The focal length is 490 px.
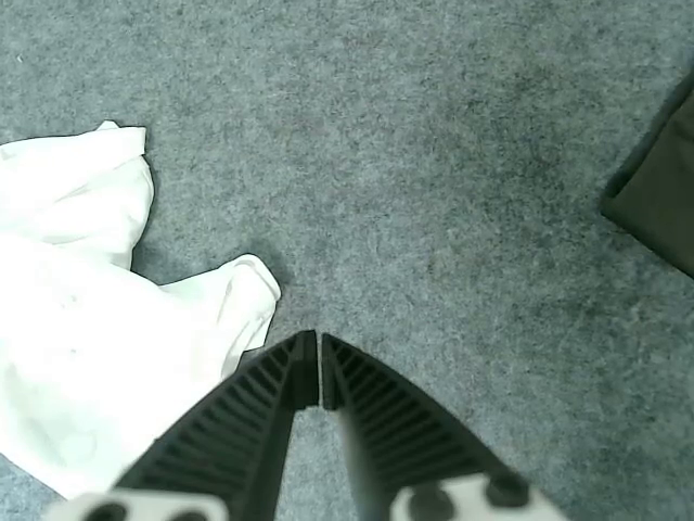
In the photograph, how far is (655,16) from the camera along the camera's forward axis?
0.270m

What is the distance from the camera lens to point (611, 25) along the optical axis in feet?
0.899

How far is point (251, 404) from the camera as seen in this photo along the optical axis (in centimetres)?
10.3

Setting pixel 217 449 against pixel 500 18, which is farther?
pixel 500 18

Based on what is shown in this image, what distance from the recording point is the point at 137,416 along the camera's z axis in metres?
0.308

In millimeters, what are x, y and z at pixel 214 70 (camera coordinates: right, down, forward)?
(-83, -121, 310)

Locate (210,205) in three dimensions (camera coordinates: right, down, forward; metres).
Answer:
(-0.084, -0.035, 0.307)

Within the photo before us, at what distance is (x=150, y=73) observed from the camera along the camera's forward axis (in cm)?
31.8

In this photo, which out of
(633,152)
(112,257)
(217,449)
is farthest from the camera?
(112,257)

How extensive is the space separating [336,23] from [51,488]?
1.136 feet

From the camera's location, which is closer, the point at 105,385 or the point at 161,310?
the point at 161,310

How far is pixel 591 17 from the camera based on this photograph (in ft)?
0.905

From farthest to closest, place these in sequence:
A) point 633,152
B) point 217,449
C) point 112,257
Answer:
point 112,257
point 633,152
point 217,449

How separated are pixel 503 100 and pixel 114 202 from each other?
239 mm

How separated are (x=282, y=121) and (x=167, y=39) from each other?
96 millimetres

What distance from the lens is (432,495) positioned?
0.250 feet

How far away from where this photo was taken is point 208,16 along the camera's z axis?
0.313m

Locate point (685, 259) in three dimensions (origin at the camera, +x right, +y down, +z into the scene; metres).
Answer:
(0.180, -0.001, 0.260)

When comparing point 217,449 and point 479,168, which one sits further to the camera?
point 479,168

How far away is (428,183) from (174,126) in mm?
166

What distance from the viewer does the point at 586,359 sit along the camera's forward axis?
26.8 centimetres

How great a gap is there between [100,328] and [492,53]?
28.3 centimetres

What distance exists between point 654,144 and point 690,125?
21mm
